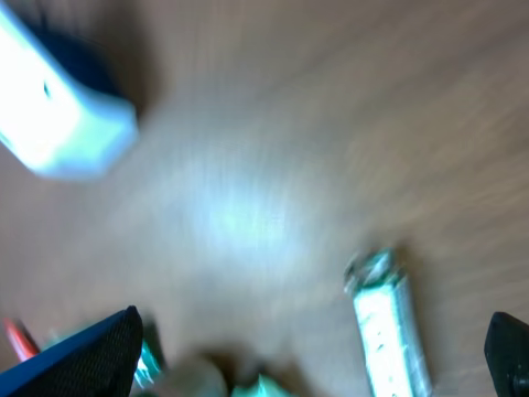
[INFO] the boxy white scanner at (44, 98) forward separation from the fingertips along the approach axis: 19.6 centimetres.
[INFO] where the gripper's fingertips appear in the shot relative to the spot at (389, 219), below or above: Below.
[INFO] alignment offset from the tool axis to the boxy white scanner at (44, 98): Left by 20.1 centimetres, up by 2.9 centimetres.
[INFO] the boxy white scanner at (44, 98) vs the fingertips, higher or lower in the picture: Higher.
